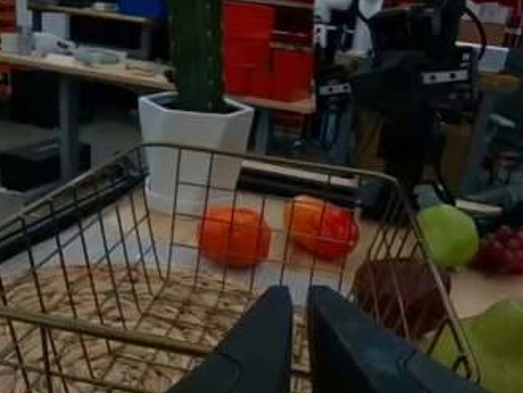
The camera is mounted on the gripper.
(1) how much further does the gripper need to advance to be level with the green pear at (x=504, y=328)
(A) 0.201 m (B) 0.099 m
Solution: A
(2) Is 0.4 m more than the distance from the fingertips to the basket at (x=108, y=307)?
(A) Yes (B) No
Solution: A
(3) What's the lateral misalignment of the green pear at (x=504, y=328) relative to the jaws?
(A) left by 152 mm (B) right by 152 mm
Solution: B
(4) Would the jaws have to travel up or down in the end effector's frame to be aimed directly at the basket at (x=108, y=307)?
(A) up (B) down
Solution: B
